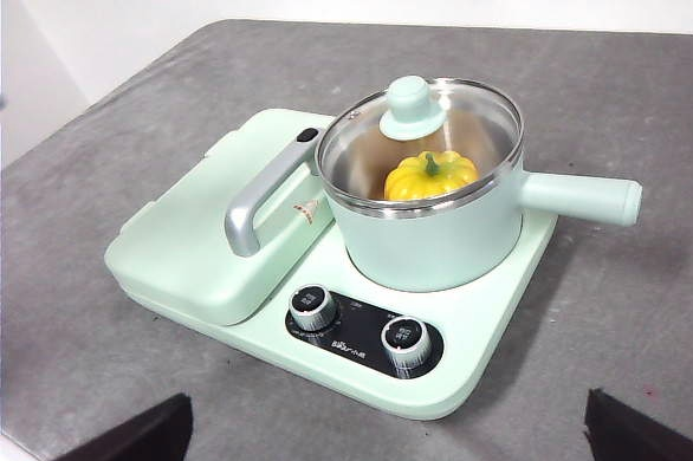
Q1. Which way would a fan aimed from the curved grey griddle handle near x=243, y=207 at the lid near x=416, y=117 push the air, right or left as seen by the camera?
A1. right

Q2. For the yellow pumpkin near x=432, y=174 to have a larger x coordinate than the curved grey griddle handle near x=243, y=207, which way must the x-axis increase across the image: left or right?
A2. right

